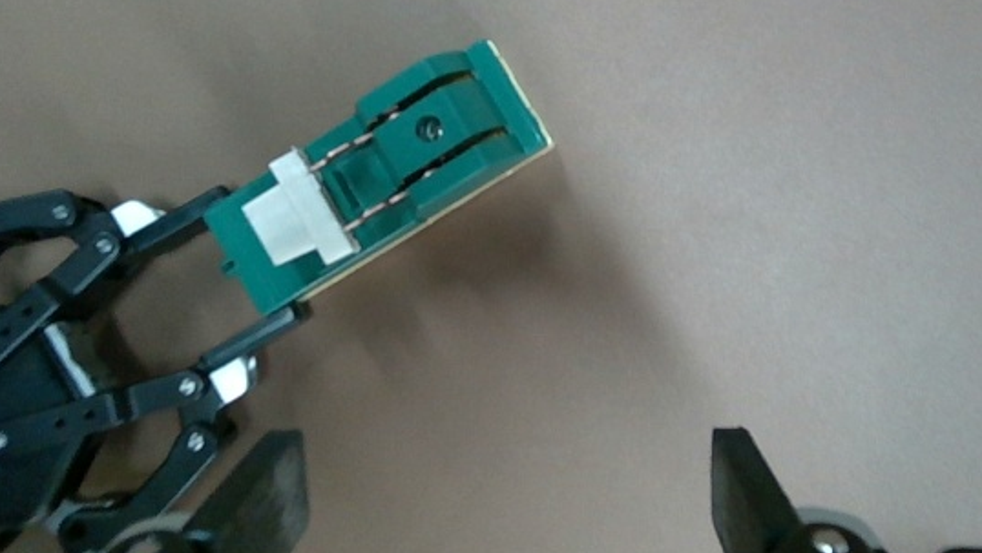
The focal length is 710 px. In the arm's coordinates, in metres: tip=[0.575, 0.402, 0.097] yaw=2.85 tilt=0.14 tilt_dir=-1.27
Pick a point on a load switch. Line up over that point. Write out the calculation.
Load switch: at (400, 168)
Where the gripper would land: (544, 353)
Offset right in the image ≈ -0.042 m
Offset up in the image ≈ 0.070 m
Image right, in the arm's axes = (cos(yaw), sin(yaw)) = (cos(2.85), sin(2.85)) = (-0.958, 0.287)
Image up, in the arm's axes = (-sin(yaw), cos(yaw)) = (-0.287, -0.958)
Move = offset right · image right + offset up · image up = -0.042 · (-0.958, 0.287) + 0.070 · (-0.287, -0.958) = (0.020, -0.079) m
Target = tip + move = (0.575, 0.402) + (0.020, -0.079) = (0.595, 0.323) m
Length of the move = √(0.020² + (-0.079)²) = 0.081 m
Lined up before the move (within 0.02 m)? 0.081 ≥ 0.02, so no
